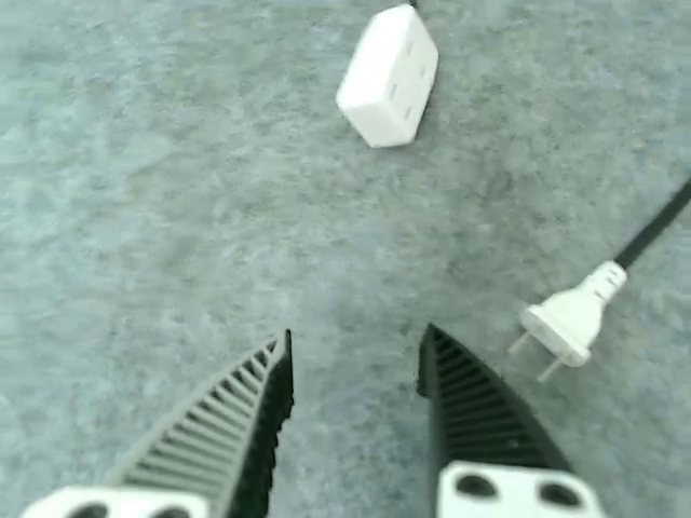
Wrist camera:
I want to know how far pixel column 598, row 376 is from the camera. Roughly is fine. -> 16 cm.
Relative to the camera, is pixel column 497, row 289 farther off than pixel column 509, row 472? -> Yes.
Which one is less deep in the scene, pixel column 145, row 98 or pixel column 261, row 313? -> Pixel column 261, row 313.
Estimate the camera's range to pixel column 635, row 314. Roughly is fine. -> 17 cm.
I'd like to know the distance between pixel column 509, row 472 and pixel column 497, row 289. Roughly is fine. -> 10 cm.
